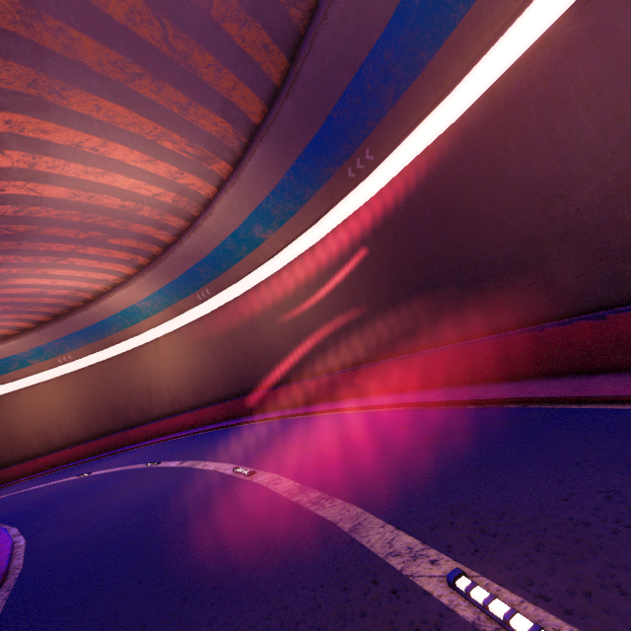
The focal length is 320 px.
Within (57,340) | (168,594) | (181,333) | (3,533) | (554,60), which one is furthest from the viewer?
(57,340)

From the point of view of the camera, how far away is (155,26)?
8.49m

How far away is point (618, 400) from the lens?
5.55 m

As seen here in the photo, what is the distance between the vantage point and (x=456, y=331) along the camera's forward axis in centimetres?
1061

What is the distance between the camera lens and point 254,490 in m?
6.96

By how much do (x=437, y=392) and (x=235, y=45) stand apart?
40.5ft

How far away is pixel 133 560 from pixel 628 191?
11767mm

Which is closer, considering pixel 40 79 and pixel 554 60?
pixel 554 60

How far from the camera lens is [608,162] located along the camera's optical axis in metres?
6.64

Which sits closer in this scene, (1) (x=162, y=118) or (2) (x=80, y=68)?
(2) (x=80, y=68)

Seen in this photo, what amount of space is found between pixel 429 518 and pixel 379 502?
95cm

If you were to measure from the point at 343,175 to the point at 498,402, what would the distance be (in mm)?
9931

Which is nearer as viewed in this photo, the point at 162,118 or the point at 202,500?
the point at 202,500

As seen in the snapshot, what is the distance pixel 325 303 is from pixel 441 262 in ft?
21.0

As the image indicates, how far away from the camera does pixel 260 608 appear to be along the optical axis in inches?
133

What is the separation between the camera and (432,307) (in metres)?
11.2

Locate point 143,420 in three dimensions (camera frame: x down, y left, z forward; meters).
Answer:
(8.66, 14.19, 26.02)

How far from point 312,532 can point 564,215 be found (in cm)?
866

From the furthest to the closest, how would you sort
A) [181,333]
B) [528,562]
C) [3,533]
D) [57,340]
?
[57,340], [181,333], [3,533], [528,562]

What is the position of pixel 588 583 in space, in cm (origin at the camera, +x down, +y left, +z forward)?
(215, -219, 253)

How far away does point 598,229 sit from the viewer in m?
7.01

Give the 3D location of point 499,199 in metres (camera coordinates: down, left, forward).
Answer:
(-3.20, -5.09, 8.73)

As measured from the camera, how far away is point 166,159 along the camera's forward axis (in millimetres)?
13117
